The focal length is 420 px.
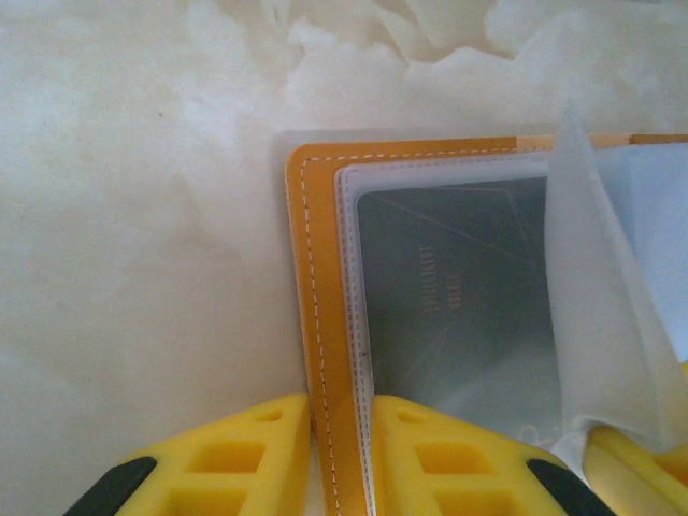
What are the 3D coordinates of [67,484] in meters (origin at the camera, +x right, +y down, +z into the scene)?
(-0.050, 0.042, 0.078)

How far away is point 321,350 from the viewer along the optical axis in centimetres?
9.2

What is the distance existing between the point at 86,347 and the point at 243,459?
0.121ft

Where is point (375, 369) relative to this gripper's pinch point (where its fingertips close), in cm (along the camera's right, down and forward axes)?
(0.8, -1.0, 0.1)

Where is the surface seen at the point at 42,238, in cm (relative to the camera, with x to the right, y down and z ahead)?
(-5.4, -0.4, 7.7)

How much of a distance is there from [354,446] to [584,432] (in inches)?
1.81

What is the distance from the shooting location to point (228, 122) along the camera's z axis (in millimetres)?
89

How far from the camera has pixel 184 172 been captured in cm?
8.6

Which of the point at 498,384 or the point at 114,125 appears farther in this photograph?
the point at 498,384

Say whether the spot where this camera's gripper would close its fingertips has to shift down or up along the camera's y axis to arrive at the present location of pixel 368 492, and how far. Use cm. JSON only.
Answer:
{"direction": "down", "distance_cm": 1.8}

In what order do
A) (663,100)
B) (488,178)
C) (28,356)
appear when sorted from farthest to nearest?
(663,100)
(488,178)
(28,356)

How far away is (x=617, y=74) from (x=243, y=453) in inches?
5.98

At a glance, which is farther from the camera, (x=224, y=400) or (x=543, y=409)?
(x=543, y=409)

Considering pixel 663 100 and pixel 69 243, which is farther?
pixel 663 100

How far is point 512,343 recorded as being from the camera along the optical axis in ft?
0.346

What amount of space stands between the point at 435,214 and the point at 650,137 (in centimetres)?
9.4

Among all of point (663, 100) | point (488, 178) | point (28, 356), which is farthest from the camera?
point (663, 100)

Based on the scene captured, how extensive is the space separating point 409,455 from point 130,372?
0.180 ft

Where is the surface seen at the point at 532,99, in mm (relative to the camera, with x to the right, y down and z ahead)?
(56, -46, 119)

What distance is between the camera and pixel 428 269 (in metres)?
0.098

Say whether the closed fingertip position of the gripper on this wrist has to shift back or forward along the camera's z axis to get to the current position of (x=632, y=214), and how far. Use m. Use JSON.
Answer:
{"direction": "forward", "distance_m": 0.027}

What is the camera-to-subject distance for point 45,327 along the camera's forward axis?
0.252ft

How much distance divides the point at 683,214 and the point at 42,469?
0.594 feet

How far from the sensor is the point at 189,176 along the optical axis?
0.086 meters

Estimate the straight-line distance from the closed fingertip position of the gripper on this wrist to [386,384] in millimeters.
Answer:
12

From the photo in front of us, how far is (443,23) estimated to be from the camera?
0.356 ft

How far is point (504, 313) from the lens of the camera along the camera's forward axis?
104 mm
